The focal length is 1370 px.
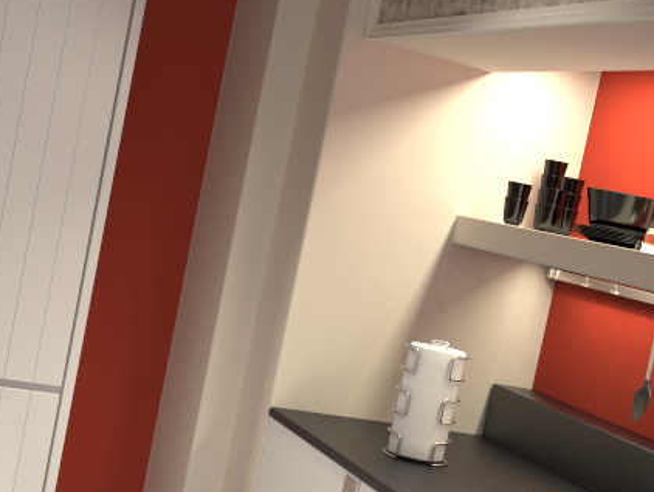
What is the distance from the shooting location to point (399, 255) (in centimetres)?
398

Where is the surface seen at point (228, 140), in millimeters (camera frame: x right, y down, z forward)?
(-304, -324, 4286)

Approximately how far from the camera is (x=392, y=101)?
392 centimetres

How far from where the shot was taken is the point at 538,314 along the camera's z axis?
416cm

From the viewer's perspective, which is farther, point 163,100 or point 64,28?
point 163,100

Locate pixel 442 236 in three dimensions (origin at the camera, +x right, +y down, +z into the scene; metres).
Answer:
(0.34, -0.03, 4.02)

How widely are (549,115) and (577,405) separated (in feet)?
2.83

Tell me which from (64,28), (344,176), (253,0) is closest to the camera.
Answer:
(64,28)

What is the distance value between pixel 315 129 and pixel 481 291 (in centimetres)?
69

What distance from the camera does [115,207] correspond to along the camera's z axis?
4381 millimetres

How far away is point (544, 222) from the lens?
3.77 metres

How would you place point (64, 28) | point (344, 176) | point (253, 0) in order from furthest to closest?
1. point (253, 0)
2. point (344, 176)
3. point (64, 28)

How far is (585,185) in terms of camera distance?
411 cm

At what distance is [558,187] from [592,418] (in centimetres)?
69

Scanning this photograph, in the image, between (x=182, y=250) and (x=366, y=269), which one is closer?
(x=366, y=269)

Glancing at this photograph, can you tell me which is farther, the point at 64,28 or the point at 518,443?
the point at 518,443

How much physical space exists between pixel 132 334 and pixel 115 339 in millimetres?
57

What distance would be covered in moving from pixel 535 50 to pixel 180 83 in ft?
4.74

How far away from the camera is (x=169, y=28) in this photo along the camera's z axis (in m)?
4.38

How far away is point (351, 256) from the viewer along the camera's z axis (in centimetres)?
393

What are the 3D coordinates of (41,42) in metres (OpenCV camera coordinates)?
(-0.72, -0.51, 3.53)

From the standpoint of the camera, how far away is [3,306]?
11.7 feet

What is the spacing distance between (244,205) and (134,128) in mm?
535
